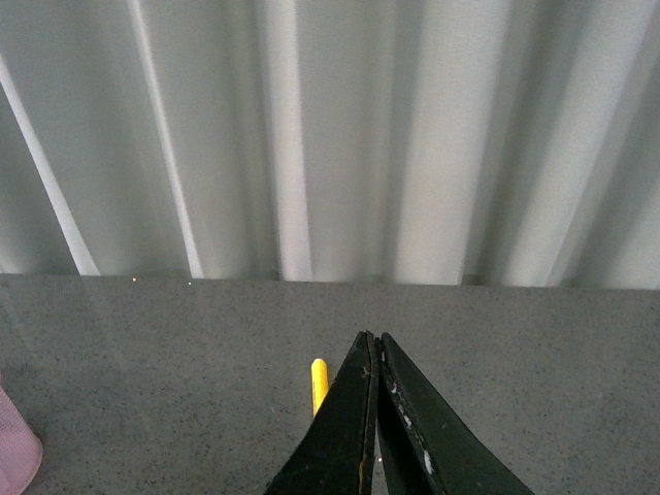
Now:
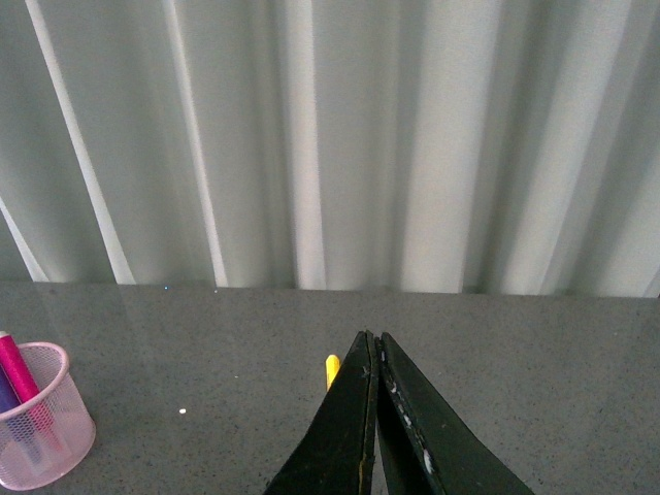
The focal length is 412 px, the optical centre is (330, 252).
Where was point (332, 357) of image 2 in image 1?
[318, 361]
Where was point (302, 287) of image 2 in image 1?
[286, 278]
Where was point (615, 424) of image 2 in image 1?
[636, 438]
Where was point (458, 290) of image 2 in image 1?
[457, 281]
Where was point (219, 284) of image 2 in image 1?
[193, 274]
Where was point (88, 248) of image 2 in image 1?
[46, 235]
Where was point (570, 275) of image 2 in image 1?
[578, 265]
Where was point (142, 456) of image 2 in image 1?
[96, 485]
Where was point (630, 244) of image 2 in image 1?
[646, 233]
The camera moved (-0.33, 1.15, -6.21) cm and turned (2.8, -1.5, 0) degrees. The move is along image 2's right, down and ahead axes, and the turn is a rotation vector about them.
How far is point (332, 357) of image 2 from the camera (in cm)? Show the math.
Same point in image 1: (318, 361)
Lens distortion: small
With the camera's turn undone = (318, 361) rotated by (-2.8, 1.5, 0) degrees = (329, 383)
Disparity in y = 383 - 357 = 26 px
Pixels from centre = 383 - 252 = 131 px
Depth = (focal length * move down - pixels from centre * move ahead) / disparity = (412 * 1.15 - 131 * (-6.21)) / 26 = (473.8 - (-813.51)) / 26 = 1287.31 / 26 = 49.5 cm
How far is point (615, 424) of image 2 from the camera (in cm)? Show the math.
Same point in image 1: (636, 438)
Lens distortion: small
With the camera's turn undone = (636, 438) rotated by (-2.8, 1.5, 0) degrees = (661, 467)
Disparity in x = 661 - 615 = 46 px
Pixels from centre = 661 - 330 = 331 px
Depth = (focal length * move right - pixels from centre * move ahead) / disparity = (412 * (-0.33) - 331 * (-6.21)) / 46 = (-135.96 - (-2055.51)) / 46 = 1919.55 / 46 = 41.7 cm
